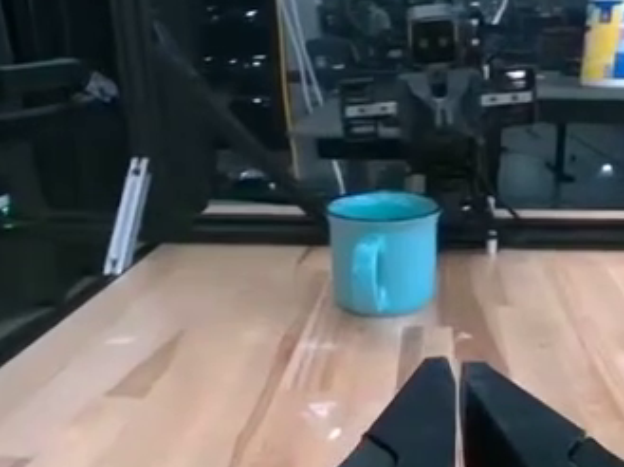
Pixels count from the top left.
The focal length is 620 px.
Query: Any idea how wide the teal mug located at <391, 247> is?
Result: About 94 mm
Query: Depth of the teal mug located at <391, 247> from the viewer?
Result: About 537 mm
